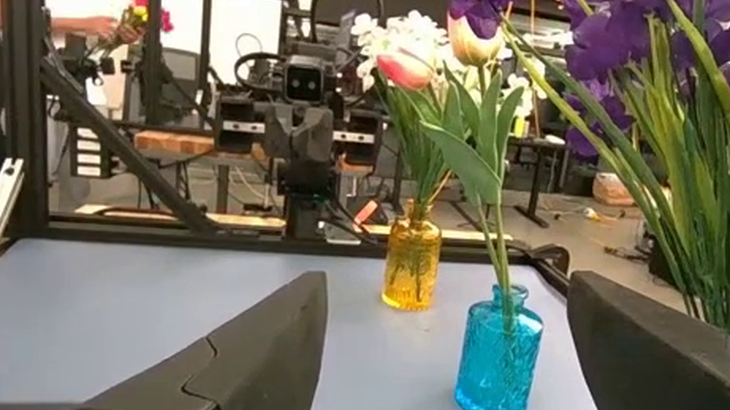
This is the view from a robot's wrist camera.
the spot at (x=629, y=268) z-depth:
3.485 m.
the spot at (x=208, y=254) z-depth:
0.735 m.
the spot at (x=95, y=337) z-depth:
0.492 m.
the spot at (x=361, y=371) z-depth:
0.472 m.
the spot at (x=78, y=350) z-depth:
0.469 m.
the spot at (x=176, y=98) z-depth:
2.176 m.
